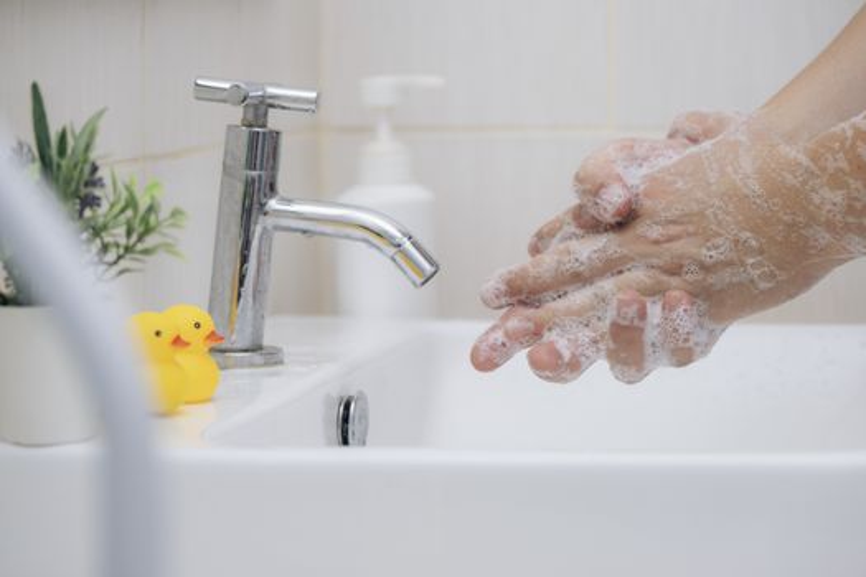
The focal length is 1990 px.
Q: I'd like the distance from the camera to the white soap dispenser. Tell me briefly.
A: Maybe 1.476 m.
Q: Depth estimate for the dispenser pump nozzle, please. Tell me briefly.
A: I'd say 1.503 m.
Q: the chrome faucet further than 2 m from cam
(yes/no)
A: No
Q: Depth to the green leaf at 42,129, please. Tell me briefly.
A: The camera is 0.969 m from the green leaf at 42,129.
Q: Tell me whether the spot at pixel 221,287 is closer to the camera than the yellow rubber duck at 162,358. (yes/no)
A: No
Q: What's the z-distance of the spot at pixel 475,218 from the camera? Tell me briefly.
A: Roughly 1.603 m.
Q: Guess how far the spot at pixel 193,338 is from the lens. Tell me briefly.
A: Close to 1.055 m.
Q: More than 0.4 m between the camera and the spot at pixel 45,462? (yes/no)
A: Yes
